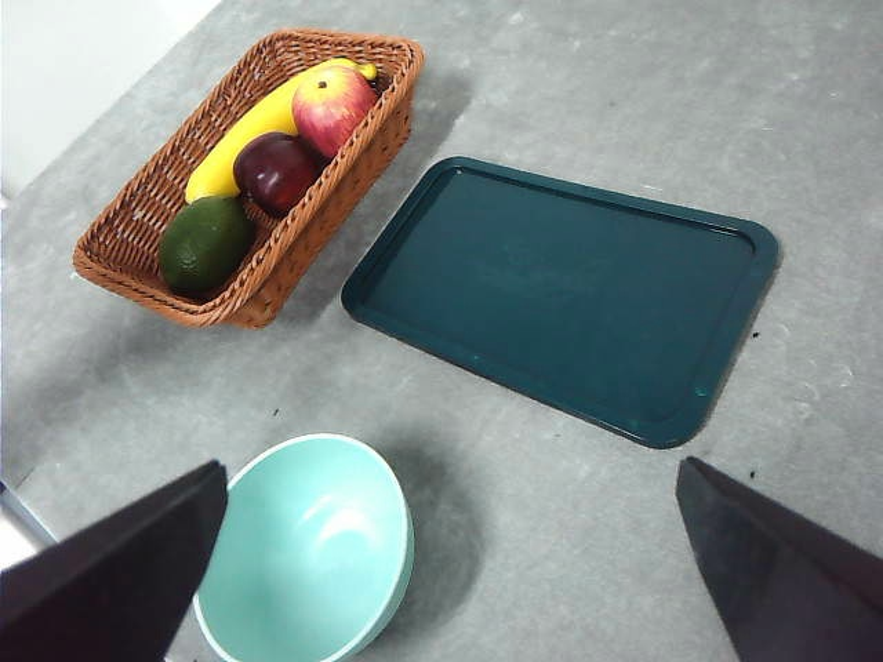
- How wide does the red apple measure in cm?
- 5.8 cm
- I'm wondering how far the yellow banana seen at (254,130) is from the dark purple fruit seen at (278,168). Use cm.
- 8.3 cm
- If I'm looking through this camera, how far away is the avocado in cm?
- 47.0 cm
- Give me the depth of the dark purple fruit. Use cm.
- 48.4 cm
